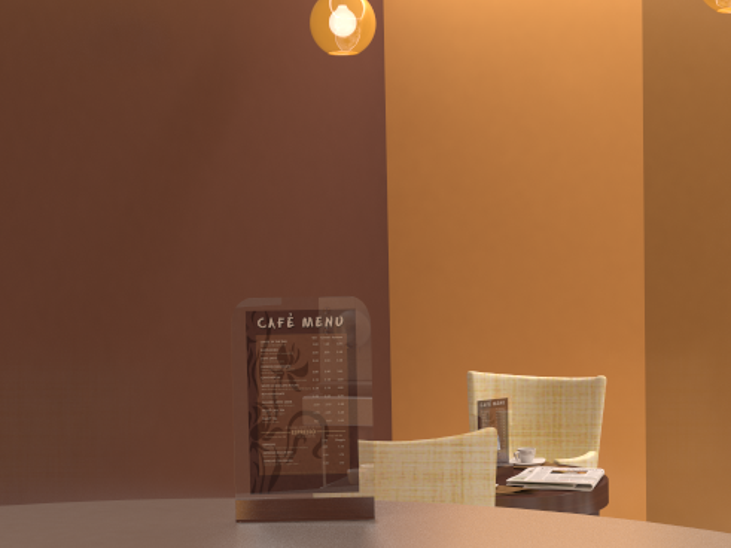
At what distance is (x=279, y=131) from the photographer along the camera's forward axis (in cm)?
656

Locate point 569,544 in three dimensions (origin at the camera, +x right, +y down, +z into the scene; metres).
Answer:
(0.34, 0.45, 2.18)

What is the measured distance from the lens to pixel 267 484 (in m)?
2.45

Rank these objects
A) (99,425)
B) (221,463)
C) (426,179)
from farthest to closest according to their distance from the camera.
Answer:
1. (426,179)
2. (221,463)
3. (99,425)

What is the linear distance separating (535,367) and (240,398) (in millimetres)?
4672

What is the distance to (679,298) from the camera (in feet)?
21.5

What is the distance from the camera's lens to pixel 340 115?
705 cm

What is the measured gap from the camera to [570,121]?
22.4 ft

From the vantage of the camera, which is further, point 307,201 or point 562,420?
point 307,201

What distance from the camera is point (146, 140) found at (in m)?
5.64

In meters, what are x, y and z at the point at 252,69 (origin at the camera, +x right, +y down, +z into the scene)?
(-0.54, -0.97, 6.37)

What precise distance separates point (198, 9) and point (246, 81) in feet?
1.50

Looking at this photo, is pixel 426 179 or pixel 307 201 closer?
pixel 307 201

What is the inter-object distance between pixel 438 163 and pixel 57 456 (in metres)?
3.02

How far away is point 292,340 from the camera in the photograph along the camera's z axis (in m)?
2.45

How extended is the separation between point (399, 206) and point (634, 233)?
140cm

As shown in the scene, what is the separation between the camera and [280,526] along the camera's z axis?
94.1 inches

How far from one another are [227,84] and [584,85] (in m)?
1.87

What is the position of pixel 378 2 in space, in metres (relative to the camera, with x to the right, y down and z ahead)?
(0.08, -1.50, 7.39)

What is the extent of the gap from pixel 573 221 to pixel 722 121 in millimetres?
916

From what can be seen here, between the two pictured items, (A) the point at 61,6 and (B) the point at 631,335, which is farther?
(B) the point at 631,335

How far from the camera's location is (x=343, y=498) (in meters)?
2.45

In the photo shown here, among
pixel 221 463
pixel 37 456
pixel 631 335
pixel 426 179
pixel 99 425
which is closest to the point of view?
pixel 37 456
